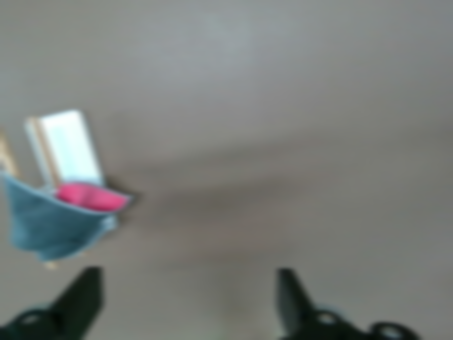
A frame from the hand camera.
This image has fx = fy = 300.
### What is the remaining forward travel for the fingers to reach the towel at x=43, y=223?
28.2 centimeters

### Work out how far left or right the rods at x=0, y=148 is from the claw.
left: 29.8 centimeters

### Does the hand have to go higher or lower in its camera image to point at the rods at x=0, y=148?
up

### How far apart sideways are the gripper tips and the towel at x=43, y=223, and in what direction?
left: 24.5 centimeters

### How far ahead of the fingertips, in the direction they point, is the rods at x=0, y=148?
27.2 centimeters

